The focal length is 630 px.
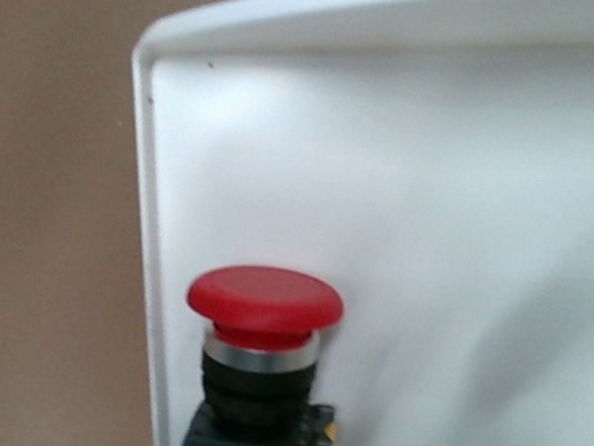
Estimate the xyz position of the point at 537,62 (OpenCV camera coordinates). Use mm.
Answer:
(76, -50, 210)

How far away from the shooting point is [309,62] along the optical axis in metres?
0.22

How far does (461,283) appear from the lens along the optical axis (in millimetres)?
224

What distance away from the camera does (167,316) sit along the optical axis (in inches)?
9.68

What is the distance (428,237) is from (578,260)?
51 mm

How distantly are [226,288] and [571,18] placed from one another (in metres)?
0.12

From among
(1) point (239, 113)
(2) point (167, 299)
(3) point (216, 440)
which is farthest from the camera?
(2) point (167, 299)

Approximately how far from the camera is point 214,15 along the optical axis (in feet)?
0.64

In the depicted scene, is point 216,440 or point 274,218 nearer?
point 216,440

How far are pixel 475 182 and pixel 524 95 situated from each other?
1.22 inches

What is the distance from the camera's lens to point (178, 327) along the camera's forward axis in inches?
9.69

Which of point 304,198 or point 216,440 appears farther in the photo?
point 304,198

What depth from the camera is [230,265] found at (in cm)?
23.3

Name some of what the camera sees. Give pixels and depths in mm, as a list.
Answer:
- red button (252,410): 207 mm

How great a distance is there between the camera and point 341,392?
234 mm

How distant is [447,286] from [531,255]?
3.0cm

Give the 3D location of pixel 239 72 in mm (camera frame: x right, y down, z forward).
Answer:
(-20, -51, 221)

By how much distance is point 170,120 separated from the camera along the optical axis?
22.8 centimetres
